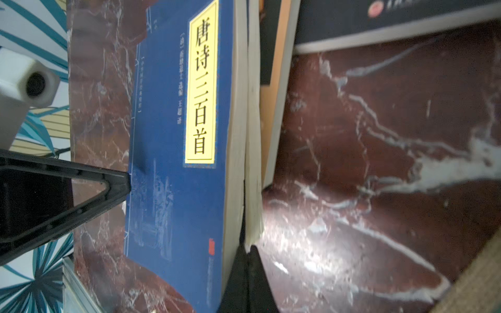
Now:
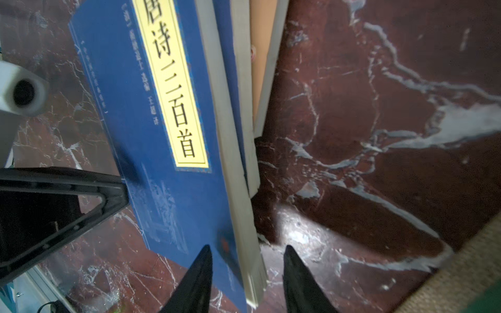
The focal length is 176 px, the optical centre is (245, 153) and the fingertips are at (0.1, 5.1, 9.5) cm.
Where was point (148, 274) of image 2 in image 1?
[181, 298]
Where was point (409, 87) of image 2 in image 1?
[390, 143]
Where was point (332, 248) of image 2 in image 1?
[343, 278]
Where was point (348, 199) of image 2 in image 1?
[352, 234]
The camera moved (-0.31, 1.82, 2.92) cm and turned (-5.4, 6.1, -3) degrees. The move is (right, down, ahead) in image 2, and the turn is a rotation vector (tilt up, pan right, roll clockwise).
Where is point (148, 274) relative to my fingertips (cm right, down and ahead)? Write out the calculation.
Match in image 1: (181, 298)
Lens distortion: small
With the camera's turn undone = (181, 298) rotated by (5.4, -6.1, 3) degrees = (157, 274)
Parallax in x = 157 − 148 = 9 px, too small to triangulate
Depth ≈ 19.7 cm
Right of the camera ≈ -10.9 cm
Down from the camera ≈ 12.6 cm
Offset = (right, down, depth) − fingertips = (-10.9, 12.6, 19.7) − (0.1, 5.1, 9.5) = (-11.0, 7.5, 10.2) cm
Between the fingers? no
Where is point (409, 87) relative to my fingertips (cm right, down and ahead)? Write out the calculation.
Match in image 1: (390, 143)
Lens distortion: small
With the camera's turn undone = (390, 143) rotated by (5.4, -6.1, 3) degrees = (363, 134)
Parallax in y = 134 − 87 = 47 px
Pixels from centre = 134 − 153 = -19 px
Depth = (focal length × move down − pixels from centre × move ahead) / parallax = (176 × 1.82 − (-19) × 2.92) / 47 = (320.32 − (-55.48)) / 47 = 375.8 / 47 = 8.0 cm
Right of the camera ≈ 7.4 cm
Down from the camera ≈ -2.8 cm
Offset = (right, down, depth) − fingertips = (7.4, -2.8, 8.0) − (0.1, 5.1, 9.5) = (7.3, -7.9, -1.5) cm
Between the fingers? no
